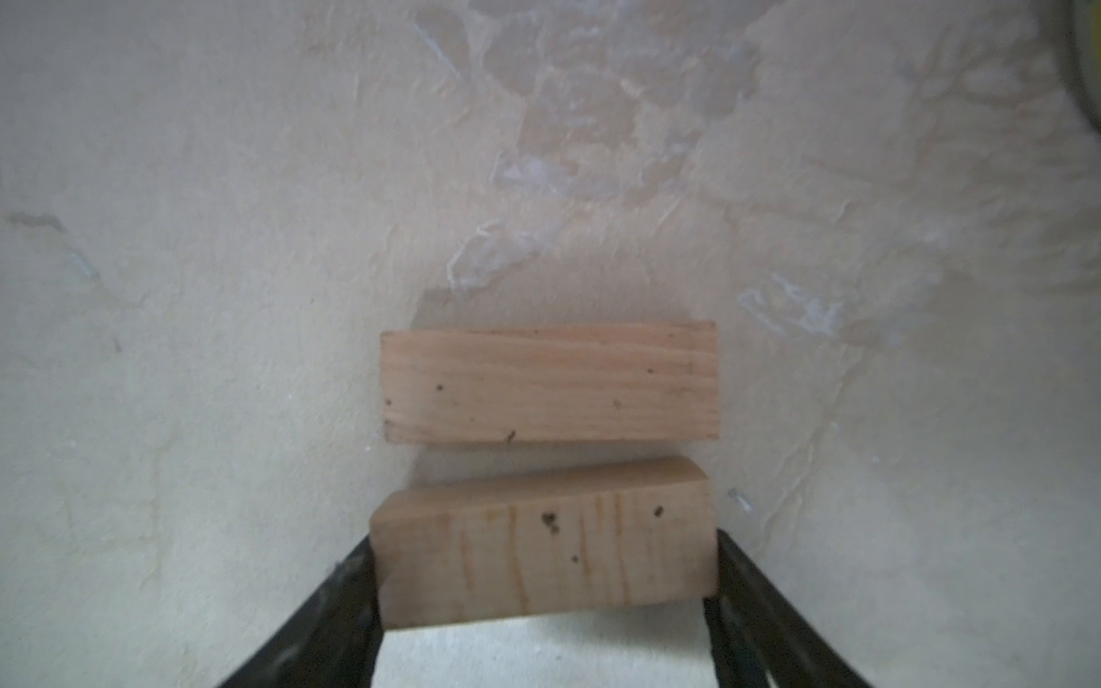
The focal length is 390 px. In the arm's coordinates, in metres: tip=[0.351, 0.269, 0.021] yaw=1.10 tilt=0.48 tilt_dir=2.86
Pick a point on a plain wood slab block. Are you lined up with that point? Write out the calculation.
Plain wood slab block: pixel (582, 538)
Where the gripper would land: (540, 560)
Gap right in the picture ≈ 0.009 m
Gap up in the picture ≈ 0.010 m
Picture right, in the arm's axes = (cos(yaw), sin(yaw)) = (cos(1.10), sin(1.10)) = (0.454, 0.891)
Picture up, in the arm's axes = (-sin(yaw), cos(yaw)) = (-0.891, 0.454)
Move = gap right · picture right + gap up · picture up = 0.009 · (0.454, 0.891) + 0.010 · (-0.891, 0.454) = (-0.005, 0.013) m
Goal = tip + move = (0.351, 0.269) + (-0.005, 0.013) = (0.346, 0.282) m
Distance to move = √((-0.005)² + 0.013²) = 0.014 m
Lined up (within 0.02 m)? 0.014 < 0.02, so yes
